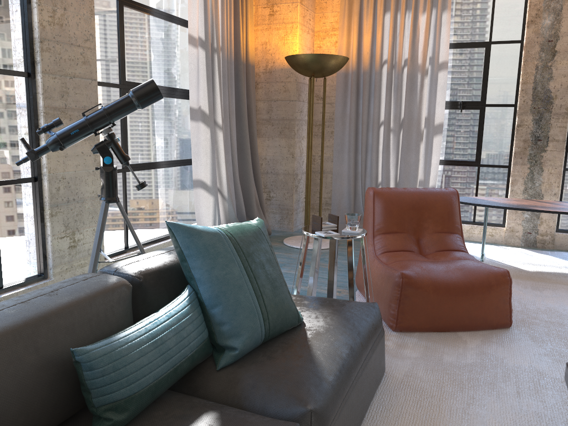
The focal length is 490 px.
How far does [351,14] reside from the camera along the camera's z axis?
17.5 ft

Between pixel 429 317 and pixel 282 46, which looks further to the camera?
pixel 282 46

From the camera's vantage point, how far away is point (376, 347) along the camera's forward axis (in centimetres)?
215

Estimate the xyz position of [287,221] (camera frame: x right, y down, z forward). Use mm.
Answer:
(41, 97, 5561)

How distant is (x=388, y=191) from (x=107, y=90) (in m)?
2.13

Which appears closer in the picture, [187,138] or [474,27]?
[187,138]

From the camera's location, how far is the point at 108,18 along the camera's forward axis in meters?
3.48

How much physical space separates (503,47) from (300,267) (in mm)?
3712

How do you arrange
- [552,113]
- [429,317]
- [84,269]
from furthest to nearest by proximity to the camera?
[552,113] > [84,269] > [429,317]

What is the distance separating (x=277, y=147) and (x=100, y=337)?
14.0 feet

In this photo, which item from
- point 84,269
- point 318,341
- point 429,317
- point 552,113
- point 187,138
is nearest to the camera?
point 318,341

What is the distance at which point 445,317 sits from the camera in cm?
284

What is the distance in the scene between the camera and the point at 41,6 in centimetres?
289

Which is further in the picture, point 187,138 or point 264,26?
point 264,26

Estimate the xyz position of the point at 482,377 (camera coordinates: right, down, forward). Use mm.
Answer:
(947, 783, 2343)

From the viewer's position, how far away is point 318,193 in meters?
5.92

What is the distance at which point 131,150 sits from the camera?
3.83m

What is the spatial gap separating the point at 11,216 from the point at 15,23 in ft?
3.65

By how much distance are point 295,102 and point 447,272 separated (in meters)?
2.97

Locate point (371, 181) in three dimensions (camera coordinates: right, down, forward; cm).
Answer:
(95, -34, 536)

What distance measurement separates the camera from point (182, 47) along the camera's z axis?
14.2 feet

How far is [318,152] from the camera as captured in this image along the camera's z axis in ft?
19.2

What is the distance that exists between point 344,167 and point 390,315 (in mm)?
2905
